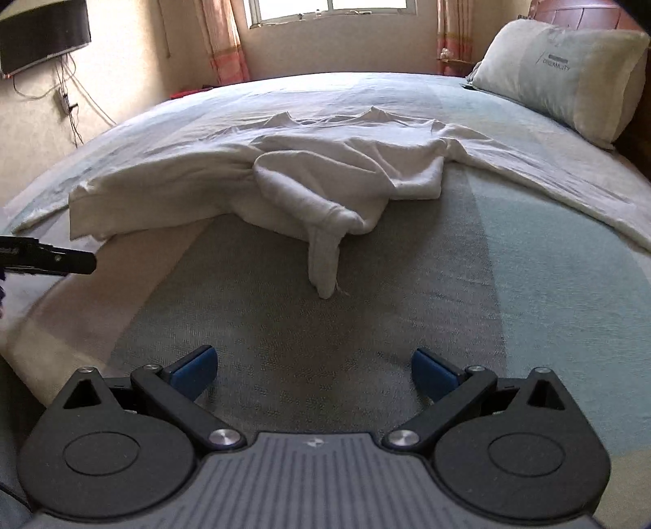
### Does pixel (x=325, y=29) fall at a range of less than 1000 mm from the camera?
No

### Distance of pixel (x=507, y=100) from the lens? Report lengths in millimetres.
663 mm

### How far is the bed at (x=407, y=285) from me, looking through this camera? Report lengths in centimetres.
19.0 cm

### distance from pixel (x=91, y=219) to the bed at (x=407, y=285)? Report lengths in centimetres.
31.3 cm

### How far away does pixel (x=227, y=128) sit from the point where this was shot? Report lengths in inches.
20.6 in

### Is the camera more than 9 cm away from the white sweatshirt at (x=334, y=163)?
Yes

